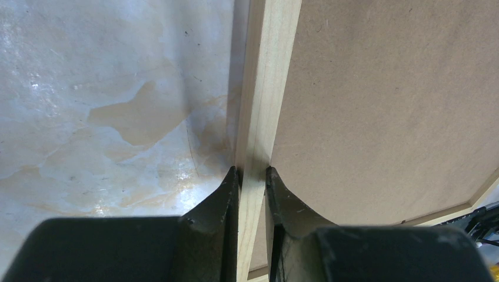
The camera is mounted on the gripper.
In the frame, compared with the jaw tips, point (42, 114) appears higher.
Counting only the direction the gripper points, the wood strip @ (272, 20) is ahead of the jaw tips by 2 cm.
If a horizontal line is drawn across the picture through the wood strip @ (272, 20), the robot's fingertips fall below it.
